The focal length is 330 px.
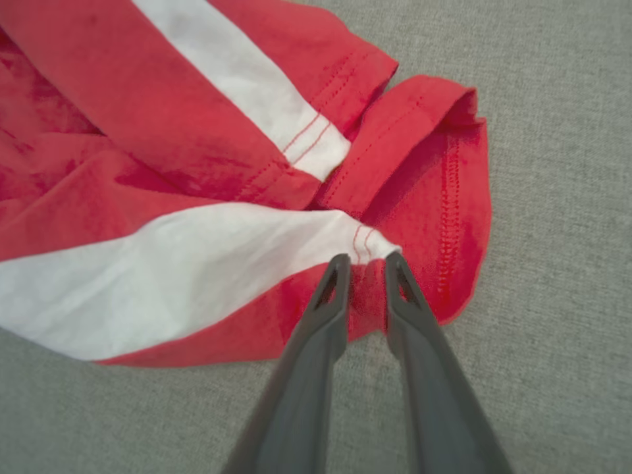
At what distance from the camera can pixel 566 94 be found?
0.128 meters

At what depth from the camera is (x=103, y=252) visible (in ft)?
0.369

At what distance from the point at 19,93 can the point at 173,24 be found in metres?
0.074

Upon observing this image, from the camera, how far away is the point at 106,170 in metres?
0.111

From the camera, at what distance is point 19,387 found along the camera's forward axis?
0.575 ft

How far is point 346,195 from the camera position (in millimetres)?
115

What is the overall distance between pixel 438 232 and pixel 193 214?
0.290 feet

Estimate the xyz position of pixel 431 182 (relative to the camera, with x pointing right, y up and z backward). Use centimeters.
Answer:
(4.8, 2.3, -13.0)

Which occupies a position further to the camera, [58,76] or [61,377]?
[61,377]

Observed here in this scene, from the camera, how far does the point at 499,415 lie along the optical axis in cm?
10.4

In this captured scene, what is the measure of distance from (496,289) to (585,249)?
0.120 feet

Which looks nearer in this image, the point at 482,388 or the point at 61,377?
the point at 482,388

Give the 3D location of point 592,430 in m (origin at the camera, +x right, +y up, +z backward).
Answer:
(0.091, -0.065, -0.095)

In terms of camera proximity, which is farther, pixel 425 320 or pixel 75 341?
pixel 75 341

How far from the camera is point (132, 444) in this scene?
147 millimetres

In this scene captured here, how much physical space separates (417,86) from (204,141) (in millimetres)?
78

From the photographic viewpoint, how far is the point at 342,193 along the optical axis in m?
0.116

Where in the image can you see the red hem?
(367, 300)
